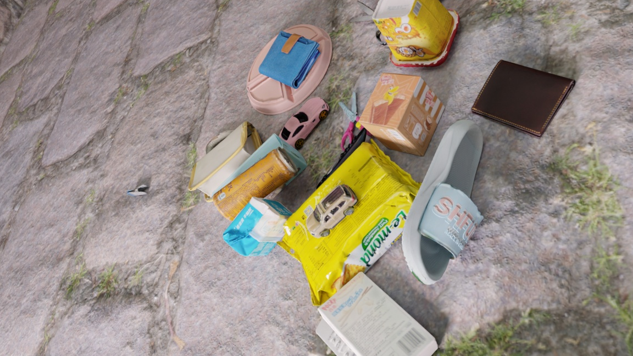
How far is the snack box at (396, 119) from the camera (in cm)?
80.2
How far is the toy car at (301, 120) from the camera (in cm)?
97.6
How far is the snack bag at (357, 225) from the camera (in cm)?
78.9
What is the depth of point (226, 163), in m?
1.02
